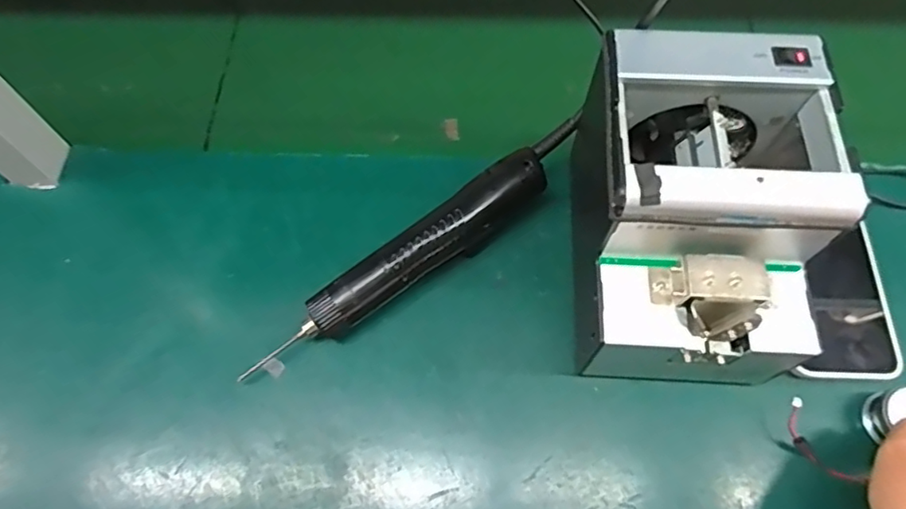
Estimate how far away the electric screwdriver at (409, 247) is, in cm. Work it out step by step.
Edge pixels: (236, 379), (565, 138)
Real size parallel to the image plane ≈ 29.9 cm
Size in pixels = √((565 − 236)² + (379 − 138)²) = 408 px
Focal length ≈ 580 px
Depth = focal length × real size ÷ size in pixels = 580 × 29.9 ÷ 408 = 42.5 cm
